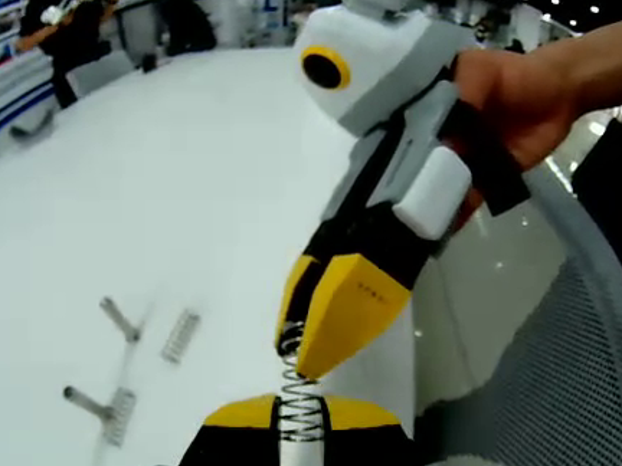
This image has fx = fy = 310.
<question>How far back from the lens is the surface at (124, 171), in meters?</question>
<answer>Roughly 0.446 m.</answer>
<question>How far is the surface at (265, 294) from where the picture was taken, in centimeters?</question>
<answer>Roughly 28.1 cm from the viewpoint.</answer>
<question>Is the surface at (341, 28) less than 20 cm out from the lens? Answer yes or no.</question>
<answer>Yes</answer>
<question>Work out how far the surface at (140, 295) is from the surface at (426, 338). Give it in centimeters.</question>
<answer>Roughly 28.3 cm.</answer>
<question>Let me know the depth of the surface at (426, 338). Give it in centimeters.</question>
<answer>25.6 cm from the camera.</answer>
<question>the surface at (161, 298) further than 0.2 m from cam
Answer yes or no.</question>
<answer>Yes</answer>
